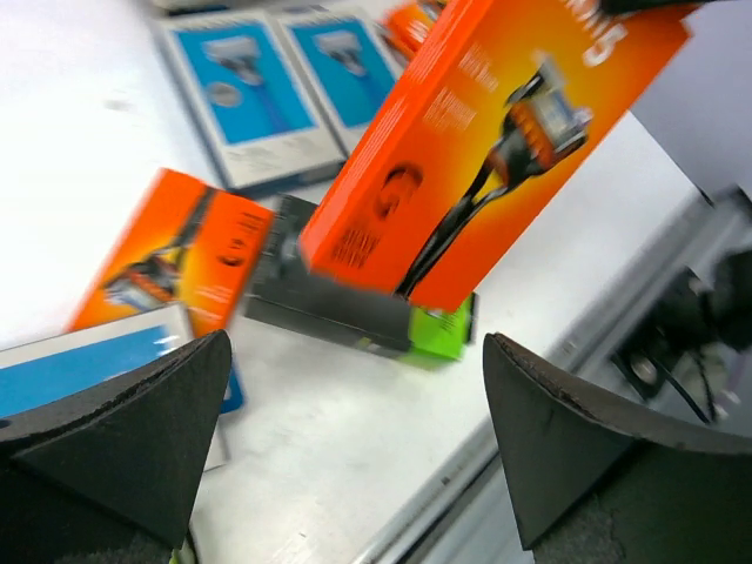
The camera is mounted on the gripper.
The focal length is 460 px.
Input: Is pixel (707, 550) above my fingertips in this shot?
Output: no
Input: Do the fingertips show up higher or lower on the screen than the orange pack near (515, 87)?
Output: lower
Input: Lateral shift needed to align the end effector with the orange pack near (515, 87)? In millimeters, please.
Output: right 62
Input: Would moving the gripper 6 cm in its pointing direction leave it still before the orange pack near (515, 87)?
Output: yes
